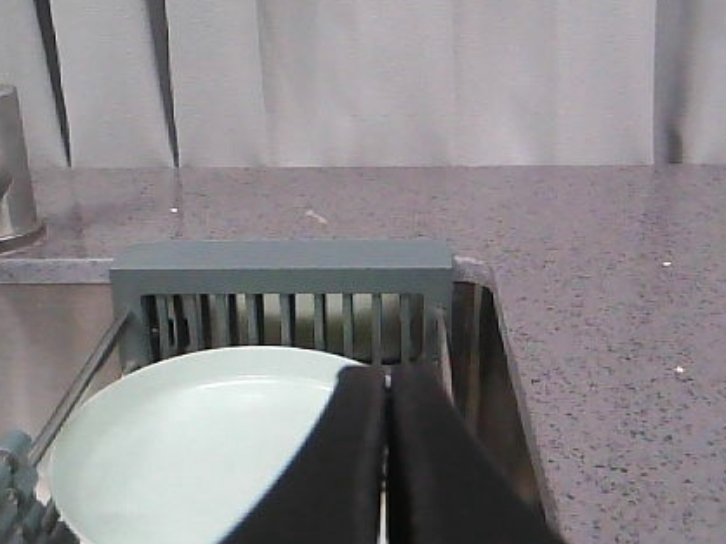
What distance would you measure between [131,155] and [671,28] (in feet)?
1.350

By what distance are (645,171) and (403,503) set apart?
0.577 metres

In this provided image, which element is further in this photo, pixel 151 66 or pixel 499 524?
pixel 151 66

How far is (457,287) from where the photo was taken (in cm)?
48.7

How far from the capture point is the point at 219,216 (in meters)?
0.560

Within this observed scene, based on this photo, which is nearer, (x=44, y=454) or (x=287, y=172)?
(x=44, y=454)

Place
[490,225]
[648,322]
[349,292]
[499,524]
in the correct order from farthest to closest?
[490,225] → [349,292] → [648,322] → [499,524]

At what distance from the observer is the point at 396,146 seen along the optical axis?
2.116ft

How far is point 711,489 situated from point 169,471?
245mm

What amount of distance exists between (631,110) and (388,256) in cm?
25.4

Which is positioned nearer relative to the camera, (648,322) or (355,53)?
(648,322)

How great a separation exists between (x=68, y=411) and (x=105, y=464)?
0.107 ft

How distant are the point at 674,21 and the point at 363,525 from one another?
609 mm

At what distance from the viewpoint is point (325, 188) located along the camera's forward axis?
1.978ft

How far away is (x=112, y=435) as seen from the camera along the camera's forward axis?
43.5cm

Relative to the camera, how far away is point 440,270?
0.476m

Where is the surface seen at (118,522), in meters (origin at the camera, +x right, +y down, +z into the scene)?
(-0.105, 0.108, 0.386)

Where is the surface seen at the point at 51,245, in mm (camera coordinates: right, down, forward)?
(-186, -16, 522)

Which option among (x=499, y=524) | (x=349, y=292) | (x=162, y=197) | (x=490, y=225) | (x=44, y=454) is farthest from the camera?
(x=162, y=197)

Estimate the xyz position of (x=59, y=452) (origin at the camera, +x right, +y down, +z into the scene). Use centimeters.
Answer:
(-13.4, 8.0, 39.4)

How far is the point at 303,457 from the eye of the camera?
0.298ft

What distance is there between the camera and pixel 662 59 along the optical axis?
2.026ft

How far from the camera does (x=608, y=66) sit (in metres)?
0.611
